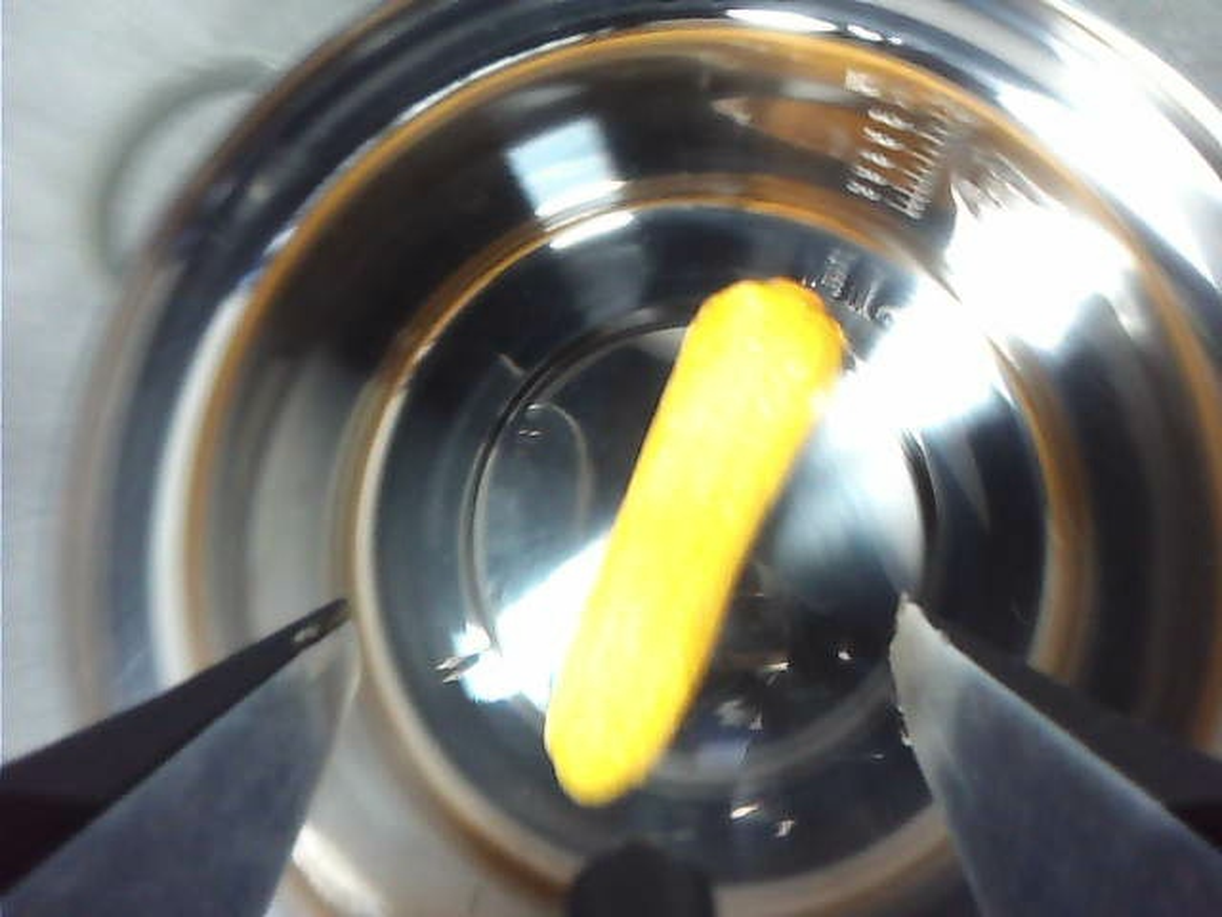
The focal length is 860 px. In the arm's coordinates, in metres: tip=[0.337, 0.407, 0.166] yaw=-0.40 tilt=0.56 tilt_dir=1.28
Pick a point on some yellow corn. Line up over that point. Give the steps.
Yellow corn: pixel (692, 524)
Spot straight below the gripper: (643, 621)
Gap right in the picture ≈ 0.012 m
Gap up in the picture ≈ 0.023 m
Picture right, in the arm's axes = (cos(yaw), sin(yaw)) = (cos(-0.40), sin(-0.40)) = (0.921, -0.389)
Picture up, in the arm's axes = (-sin(yaw), cos(yaw)) = (0.389, 0.921)
Move = gap right × picture right + gap up × picture up = 0.012 × (0.921, -0.389) + 0.023 × (0.389, 0.921) = (0.020, 0.017) m
New position = tip + move = (0.337, 0.407) + (0.020, 0.017) = (0.357, 0.424) m
Length of the move = √(0.020² + 0.017²) = 0.026 m
Lined up before the move (within 0.02 m)? 0.026 ≥ 0.02, so no
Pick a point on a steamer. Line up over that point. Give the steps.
Steamer: pixel (228, 384)
Spot straight below the gripper: (643, 621)
Gap right in the picture ≈ -0.088 m
Gap up in the picture ≈ 0.050 m
Picture right, in the arm's axes = (cos(yaw), sin(yaw)) = (cos(-0.40), sin(-0.40)) = (0.921, -0.389)
Picture up, in the arm's axes = (-sin(yaw), cos(yaw)) = (0.389, 0.921)
Move = gap right × picture right + gap up × picture up = -0.088 × (0.921, -0.389) + 0.050 × (0.389, 0.921) = (-0.062, 0.080) m
New position = tip + move = (0.337, 0.407) + (-0.062, 0.080) = (0.275, 0.487) m
Length of the move = √((-0.062)² + 0.080²) = 0.101 m
Lined up before the move (within 0.02 m)? 0.101 ≥ 0.02, so no
